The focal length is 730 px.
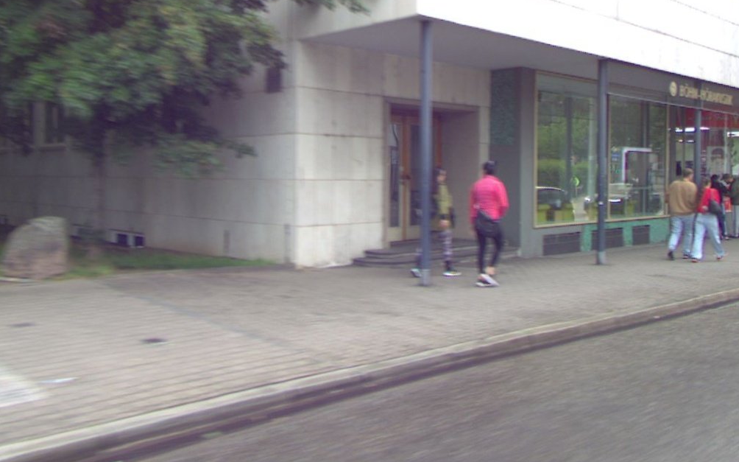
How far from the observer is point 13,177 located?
1969 centimetres

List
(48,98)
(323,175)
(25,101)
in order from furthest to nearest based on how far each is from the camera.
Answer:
(323,175)
(25,101)
(48,98)

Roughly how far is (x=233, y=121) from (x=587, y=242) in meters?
8.34

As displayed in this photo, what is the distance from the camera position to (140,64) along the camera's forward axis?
8421 mm

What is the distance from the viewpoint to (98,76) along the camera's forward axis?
27.6 ft

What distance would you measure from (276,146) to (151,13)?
11.1ft

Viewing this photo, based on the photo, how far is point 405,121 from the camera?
46.5ft

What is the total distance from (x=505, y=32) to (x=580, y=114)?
8.09 m

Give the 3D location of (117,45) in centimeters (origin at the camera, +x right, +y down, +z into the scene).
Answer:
(-304, -215, 842)

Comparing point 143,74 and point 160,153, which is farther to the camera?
point 160,153

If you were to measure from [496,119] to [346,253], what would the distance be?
4.72 metres

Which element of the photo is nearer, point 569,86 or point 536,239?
point 536,239

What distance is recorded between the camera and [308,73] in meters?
11.3

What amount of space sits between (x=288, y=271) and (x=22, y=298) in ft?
14.1

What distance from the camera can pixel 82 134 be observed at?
1084 centimetres

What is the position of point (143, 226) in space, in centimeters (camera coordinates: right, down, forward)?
(-467, -8, 1470)

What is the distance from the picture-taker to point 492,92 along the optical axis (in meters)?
14.9

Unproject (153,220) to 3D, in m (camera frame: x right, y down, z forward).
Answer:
(-4.38, -0.19, 14.42)

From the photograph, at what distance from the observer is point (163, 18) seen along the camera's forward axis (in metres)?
8.50

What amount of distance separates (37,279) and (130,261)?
2175 millimetres

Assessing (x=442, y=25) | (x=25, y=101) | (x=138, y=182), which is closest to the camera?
(x=25, y=101)

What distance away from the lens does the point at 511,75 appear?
1459cm

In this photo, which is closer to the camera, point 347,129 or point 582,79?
point 347,129
